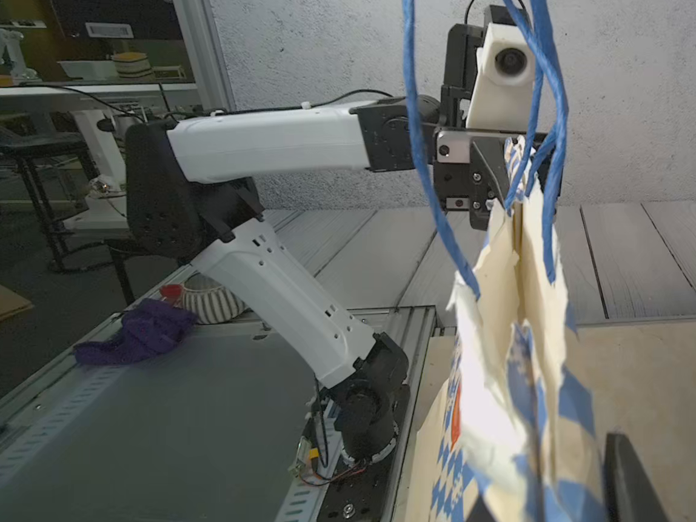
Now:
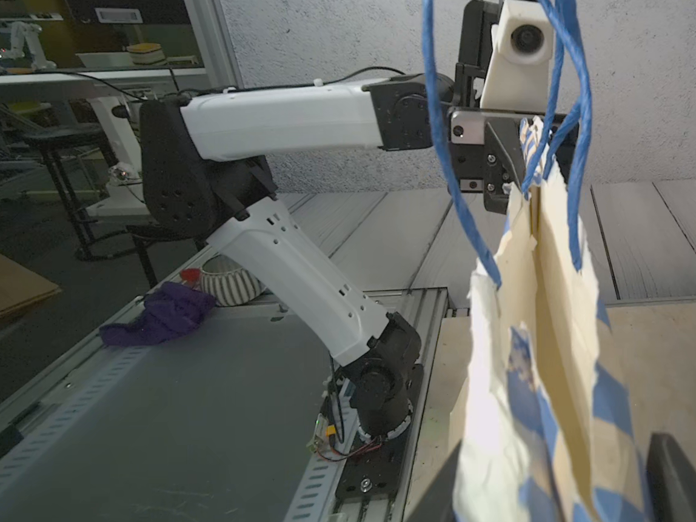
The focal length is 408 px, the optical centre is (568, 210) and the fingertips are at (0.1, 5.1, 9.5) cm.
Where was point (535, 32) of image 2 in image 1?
[518, 55]
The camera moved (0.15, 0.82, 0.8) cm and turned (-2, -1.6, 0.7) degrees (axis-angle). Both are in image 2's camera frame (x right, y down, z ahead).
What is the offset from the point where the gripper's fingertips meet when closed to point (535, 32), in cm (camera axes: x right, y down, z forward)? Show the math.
Same point in image 1: (518, 55)
Lens distortion: small, but non-square pixels can throw off triangulation
Depth by eye ≈ 26.0 cm
Right of the camera ≈ -2.2 cm
Down from the camera ≈ -10.6 cm
From the fingertips = (right, down, depth) − fingertips = (-2.2, -10.6, 26.0) − (0.1, 5.1, 9.5) = (-2.3, -15.7, 16.5) cm
Between the fingers? no
